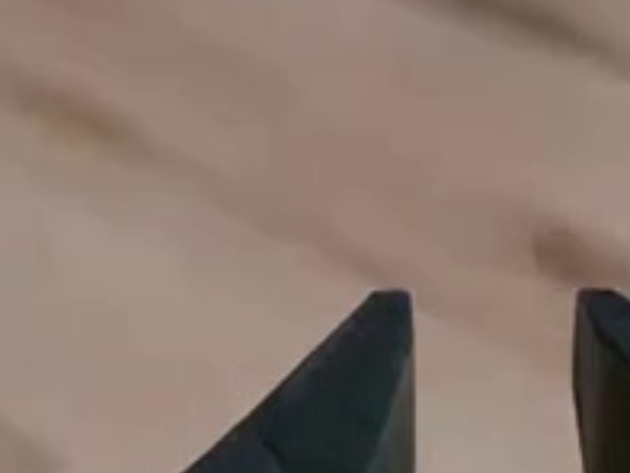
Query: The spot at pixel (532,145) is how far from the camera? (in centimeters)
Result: About 31.0 cm
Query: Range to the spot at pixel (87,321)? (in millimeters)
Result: About 312 mm
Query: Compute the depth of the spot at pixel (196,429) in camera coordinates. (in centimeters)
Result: About 28.9 cm
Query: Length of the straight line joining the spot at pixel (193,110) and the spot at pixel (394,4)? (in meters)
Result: About 0.076 m
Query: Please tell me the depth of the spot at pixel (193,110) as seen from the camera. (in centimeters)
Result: About 34.5 cm
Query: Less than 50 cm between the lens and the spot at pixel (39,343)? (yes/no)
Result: Yes
